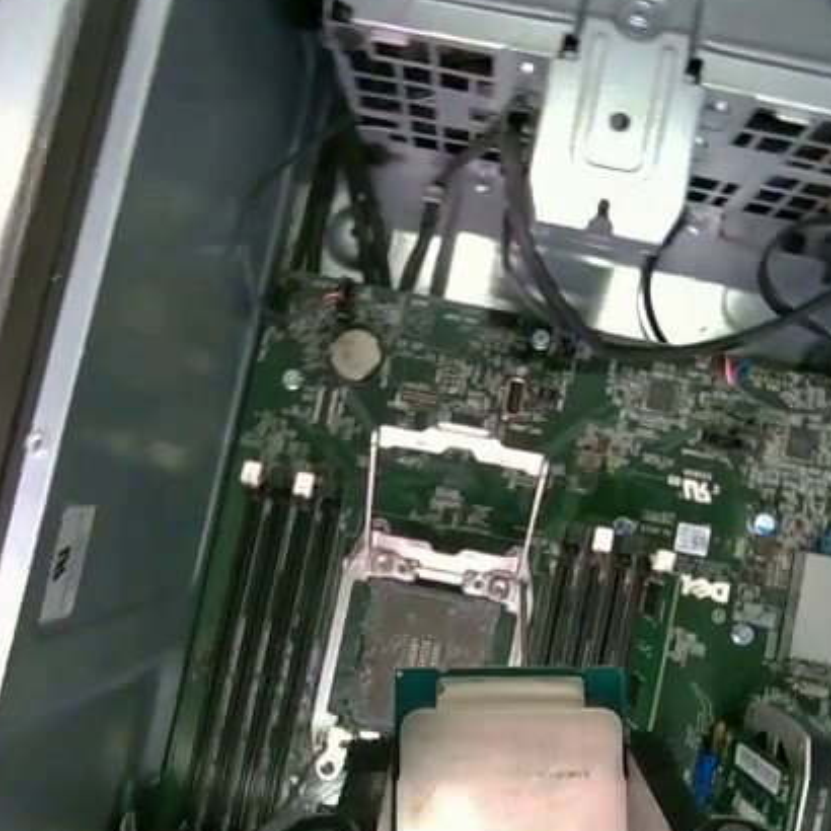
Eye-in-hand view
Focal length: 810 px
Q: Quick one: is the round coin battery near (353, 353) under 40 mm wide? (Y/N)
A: Y.
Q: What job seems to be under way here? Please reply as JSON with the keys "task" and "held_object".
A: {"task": "installing or removing a processor at a motherboard socket", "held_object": "computer processor"}
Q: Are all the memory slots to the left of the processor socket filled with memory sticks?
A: No, the slots to the left of the socket look empty.
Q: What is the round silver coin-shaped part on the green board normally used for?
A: It is a coin cell battery, normally used to keep a computer's clock and basic settings powered when the machine is off.
